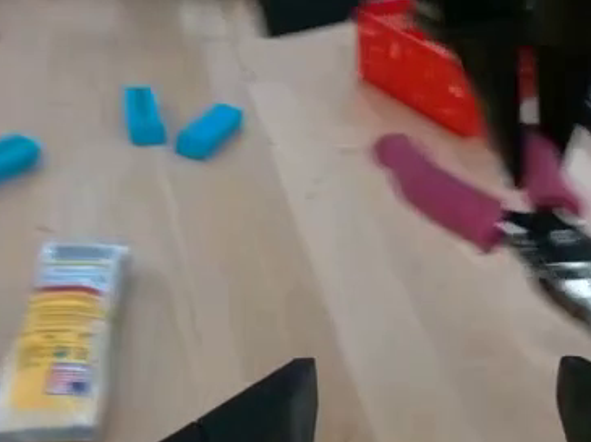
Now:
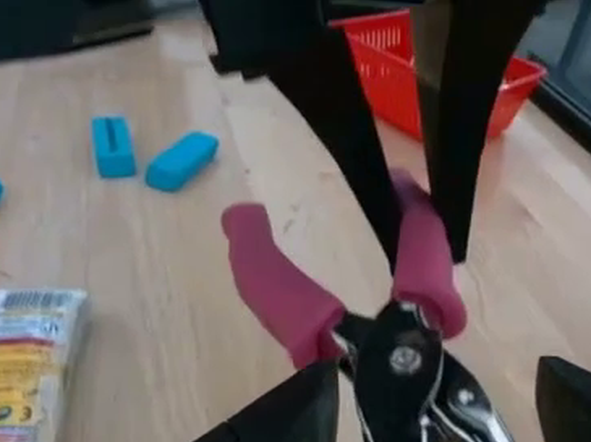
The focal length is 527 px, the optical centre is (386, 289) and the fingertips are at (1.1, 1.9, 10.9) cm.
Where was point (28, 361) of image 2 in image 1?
[80, 307]
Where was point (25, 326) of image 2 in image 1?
[75, 275]
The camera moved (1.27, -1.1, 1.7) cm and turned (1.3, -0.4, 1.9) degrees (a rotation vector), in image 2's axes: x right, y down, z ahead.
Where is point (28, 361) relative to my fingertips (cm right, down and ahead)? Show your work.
Same point in image 1: (80, 307)
Lens distortion: small
Corrected for the turn = (80, 307) rotated by (-1.3, 0.4, -1.9) degrees = (85, 329)
Parallax in x = 85 - 28 = 57 px
Pixels from centre = 85 - 386 = -301 px
Depth = (focal length * move right - pixels from centre * move ahead) / parallax = (527 * 1.27 - (-301) * 1.7) / 57 = (669.29 - (-511.7)) / 57 = 1180.99 / 57 = 20.7 cm
Right of the camera ≈ -14.3 cm
Down from the camera ≈ 2.9 cm
From the fingertips = (right, down, depth) - fingertips = (-14.3, 2.9, 20.7) - (1.1, 1.9, 10.9) = (-15.4, 1.0, 9.8) cm
Between the fingers? no
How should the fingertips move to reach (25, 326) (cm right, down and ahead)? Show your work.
Same point in image 1: (75, 275)
Lens distortion: small
Corrected for the turn = (75, 275) rotated by (-1.3, 0.4, -1.9) degrees = (80, 297)
Parallax in x = 80 - 25 = 55 px
Pixels from centre = 80 - 386 = -306 px
Depth = (focal length * move right - pixels from centre * move ahead) / parallax = (527 * 1.27 - (-306) * 1.7) / 55 = (669.29 - (-520.2)) / 55 = 1189.49 / 55 = 21.6 cm
Right of the camera ≈ -15.0 cm
Down from the camera ≈ 1.5 cm
From the fingertips = (right, down, depth) - fingertips = (-15.0, 1.5, 21.6) - (1.1, 1.9, 10.9) = (-16.1, -0.4, 10.7) cm
Between the fingers? no
